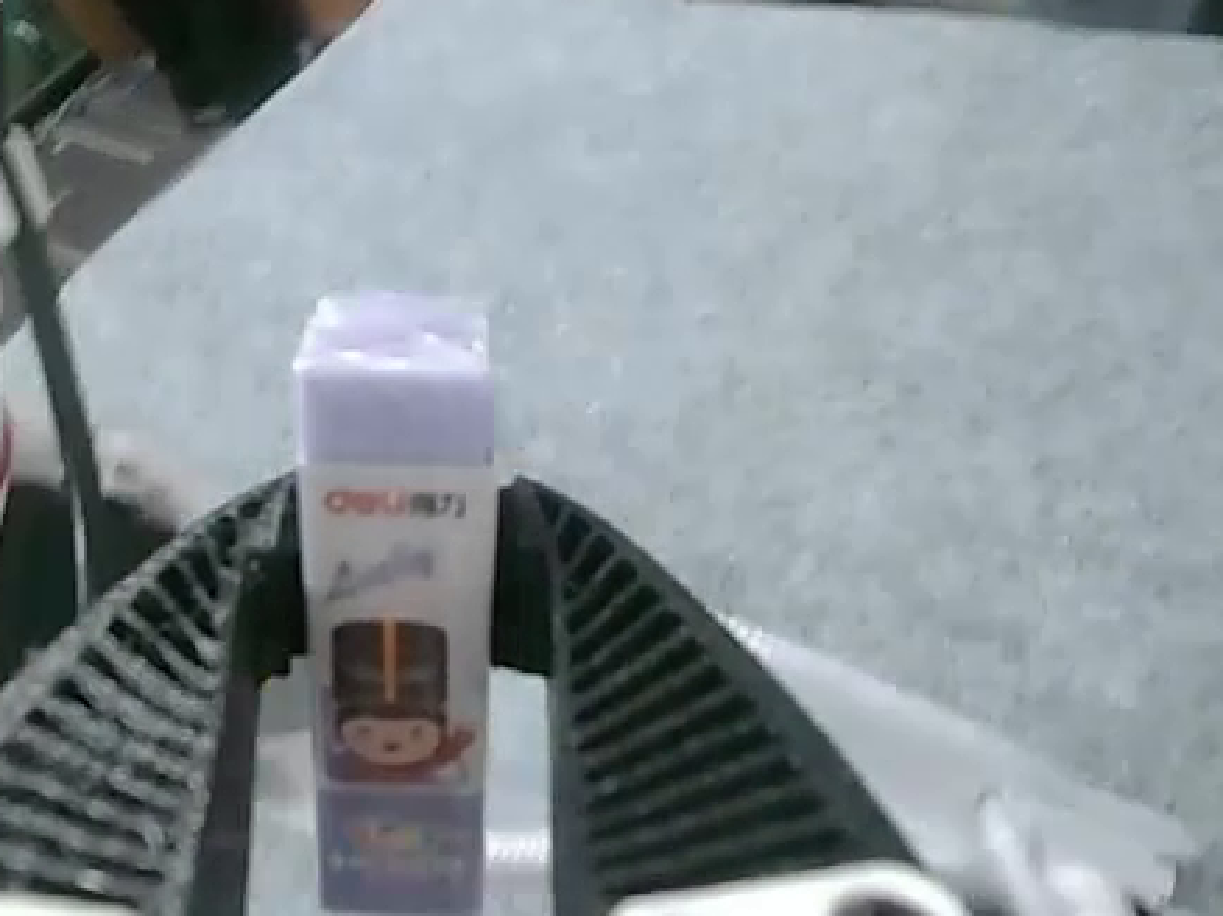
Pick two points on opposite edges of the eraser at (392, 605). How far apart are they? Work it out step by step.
True size ≈ 1.8 cm
Edges: (308, 608), (489, 603)
Apparent size = √((489 - 308)² + (608 - 603)²) = 181 px
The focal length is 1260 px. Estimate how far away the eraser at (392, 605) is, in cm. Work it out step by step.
Distance = focal length · true size / apparent size = 1260 · 1.8 / 181 = 12.5 cm
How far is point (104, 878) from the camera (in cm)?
8.4
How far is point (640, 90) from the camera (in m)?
0.60
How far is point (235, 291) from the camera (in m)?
0.61
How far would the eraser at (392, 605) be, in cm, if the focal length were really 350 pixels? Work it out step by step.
Distance = focal length · true size / apparent size = 350 · 1.8 / 181 = 3.5 cm
